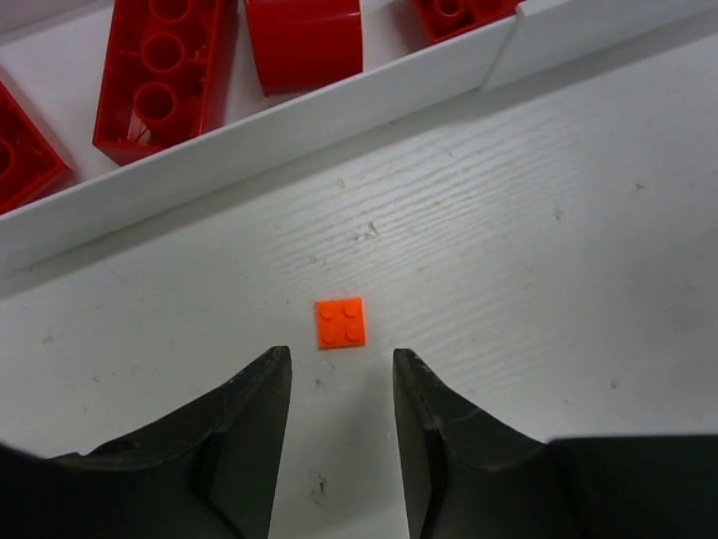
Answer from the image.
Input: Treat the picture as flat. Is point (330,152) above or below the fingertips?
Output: Above.
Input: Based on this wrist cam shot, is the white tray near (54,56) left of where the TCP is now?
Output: Yes.
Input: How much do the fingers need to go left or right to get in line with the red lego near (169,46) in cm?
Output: 5.4 centimeters to the left.
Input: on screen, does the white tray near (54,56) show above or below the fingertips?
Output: Above.
